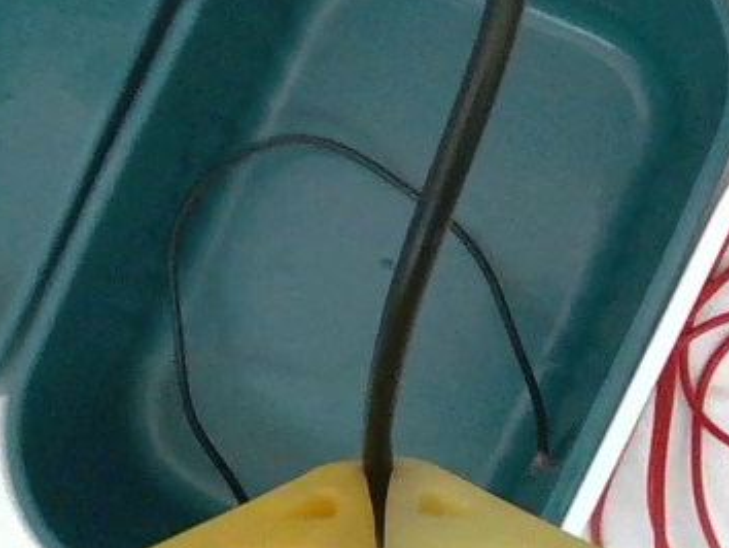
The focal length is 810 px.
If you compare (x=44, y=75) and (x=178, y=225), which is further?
(x=44, y=75)

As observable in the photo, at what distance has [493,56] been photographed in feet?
0.244

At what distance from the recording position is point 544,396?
10.91 inches

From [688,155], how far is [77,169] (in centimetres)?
18.5

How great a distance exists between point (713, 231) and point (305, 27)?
0.539 feet

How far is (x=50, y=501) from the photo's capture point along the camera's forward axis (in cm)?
25.6

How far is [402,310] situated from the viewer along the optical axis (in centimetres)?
8.4

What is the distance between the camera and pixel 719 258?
26.6cm

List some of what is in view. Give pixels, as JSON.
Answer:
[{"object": "thin black cable", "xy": [176, 307]}]

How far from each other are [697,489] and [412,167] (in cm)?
14.4

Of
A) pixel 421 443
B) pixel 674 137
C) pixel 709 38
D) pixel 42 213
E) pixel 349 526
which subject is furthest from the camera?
pixel 42 213

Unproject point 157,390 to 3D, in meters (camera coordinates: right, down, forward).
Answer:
(-0.078, 0.043, 0.308)

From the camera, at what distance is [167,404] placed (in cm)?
30.7

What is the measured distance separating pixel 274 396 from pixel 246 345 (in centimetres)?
2.2

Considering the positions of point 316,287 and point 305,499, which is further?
point 316,287

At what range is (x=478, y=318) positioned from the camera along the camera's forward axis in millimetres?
287

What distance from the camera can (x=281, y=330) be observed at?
0.301 meters

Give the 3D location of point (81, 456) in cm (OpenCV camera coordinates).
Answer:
(-9.5, 6.1, 27.6)
